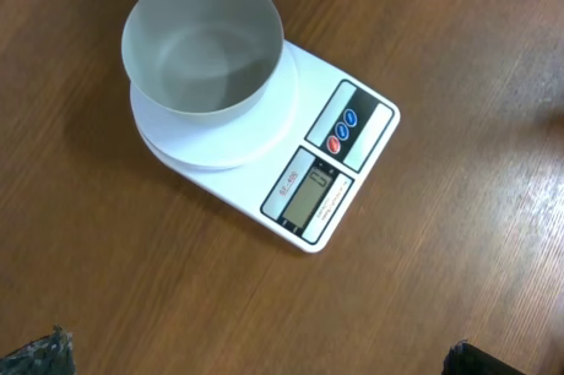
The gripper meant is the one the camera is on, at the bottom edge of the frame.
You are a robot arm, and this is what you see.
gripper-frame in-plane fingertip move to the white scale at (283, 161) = 1.7 centimeters to the right; 3.1 centimeters down
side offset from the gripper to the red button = 5.9 centimeters to the right
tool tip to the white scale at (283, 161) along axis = 25.5 centimeters
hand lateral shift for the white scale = 1.7 centimeters to the right
